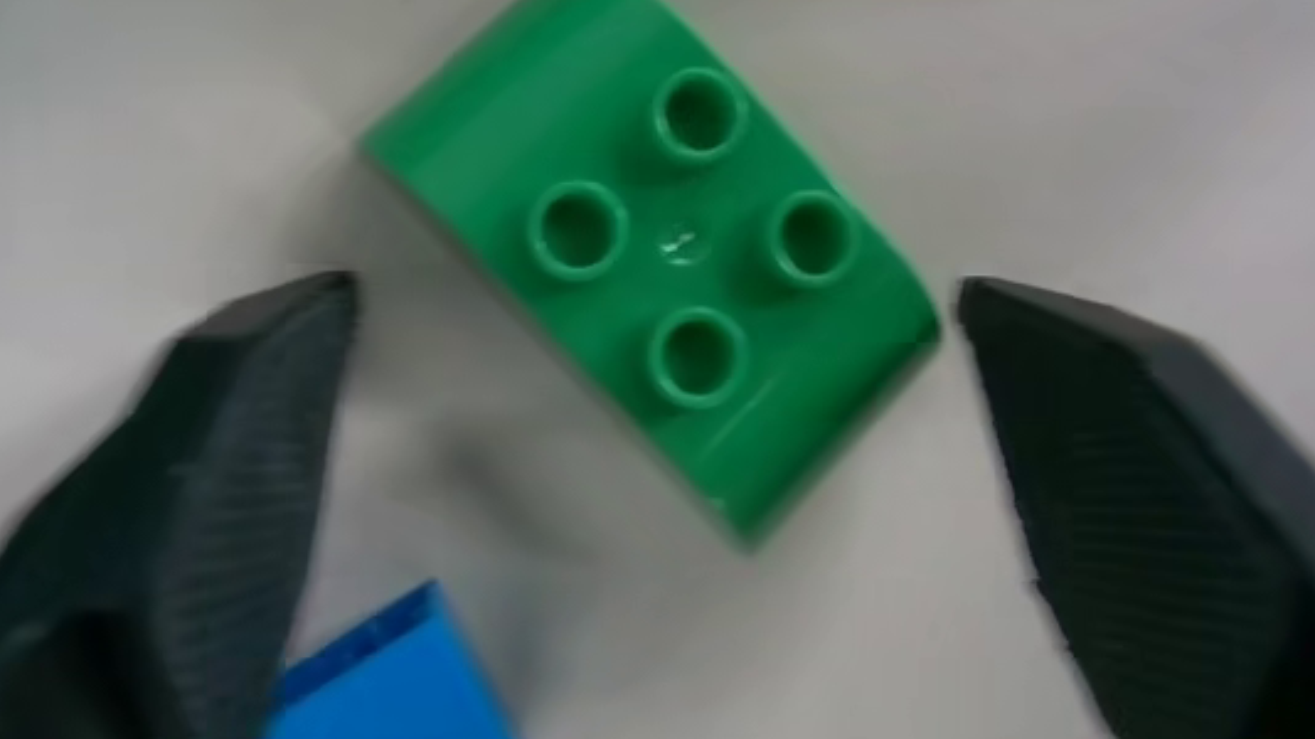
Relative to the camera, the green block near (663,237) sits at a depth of 3.9 inches.
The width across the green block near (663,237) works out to 1.3 inches.
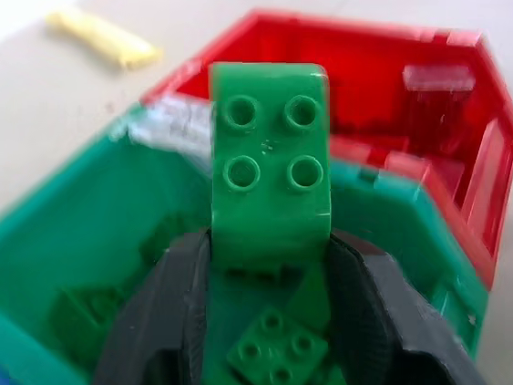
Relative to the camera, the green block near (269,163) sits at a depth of 3.6 inches.
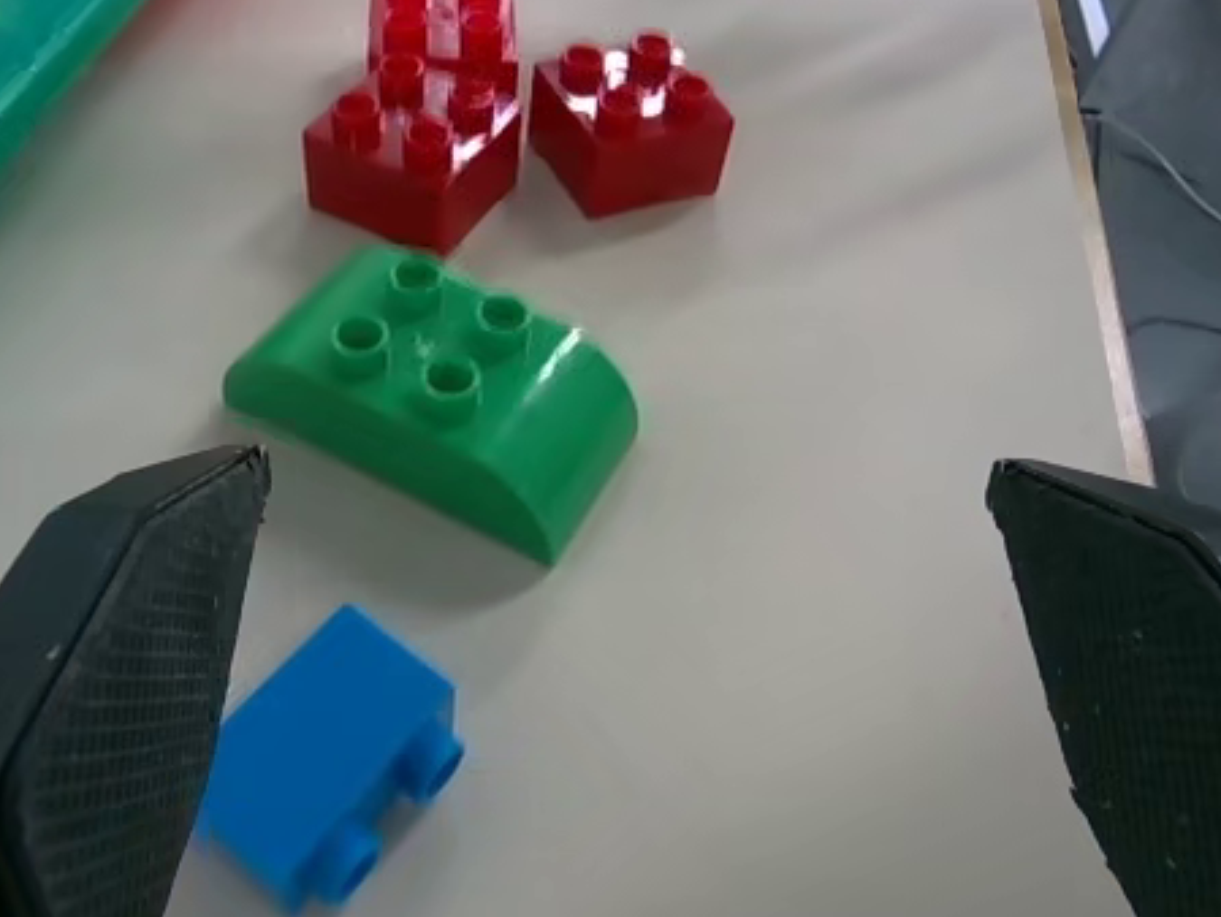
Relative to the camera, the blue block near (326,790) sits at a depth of 4.9 inches.
